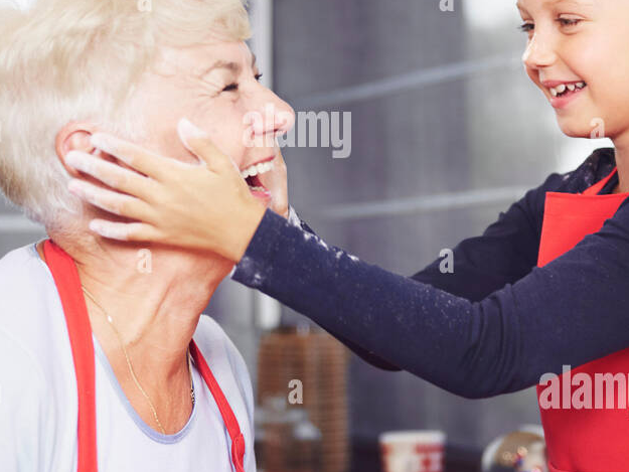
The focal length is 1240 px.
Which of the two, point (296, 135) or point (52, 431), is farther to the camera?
point (296, 135)

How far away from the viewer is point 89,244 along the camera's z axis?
1.28 meters

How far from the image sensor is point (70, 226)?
4.19 ft

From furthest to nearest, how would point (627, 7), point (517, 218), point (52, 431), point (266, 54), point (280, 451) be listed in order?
point (266, 54)
point (280, 451)
point (517, 218)
point (627, 7)
point (52, 431)

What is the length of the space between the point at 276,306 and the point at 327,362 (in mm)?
746

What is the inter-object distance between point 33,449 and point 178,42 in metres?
0.43

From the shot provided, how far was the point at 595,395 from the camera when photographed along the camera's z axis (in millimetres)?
1399

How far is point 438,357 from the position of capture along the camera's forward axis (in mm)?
1189

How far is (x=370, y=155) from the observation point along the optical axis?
3679mm

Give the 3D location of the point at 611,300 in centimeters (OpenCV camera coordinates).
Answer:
(30, 6, 126)

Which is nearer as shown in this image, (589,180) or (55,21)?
(55,21)

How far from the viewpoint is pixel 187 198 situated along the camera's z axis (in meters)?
1.09

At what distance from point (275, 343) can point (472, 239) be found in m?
1.85

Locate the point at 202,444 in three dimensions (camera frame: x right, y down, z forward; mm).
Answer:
(-115, 213, 1282)

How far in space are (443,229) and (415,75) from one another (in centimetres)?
46

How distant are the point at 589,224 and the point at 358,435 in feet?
7.62

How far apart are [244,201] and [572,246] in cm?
54

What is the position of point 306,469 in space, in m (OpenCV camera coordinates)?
(-0.02, 0.62, 3.36)

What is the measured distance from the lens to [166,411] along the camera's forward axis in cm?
126

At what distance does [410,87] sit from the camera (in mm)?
3508

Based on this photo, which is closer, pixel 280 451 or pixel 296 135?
pixel 280 451

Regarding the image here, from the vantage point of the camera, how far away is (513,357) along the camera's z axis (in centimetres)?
123

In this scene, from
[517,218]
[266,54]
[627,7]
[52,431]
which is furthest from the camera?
[266,54]
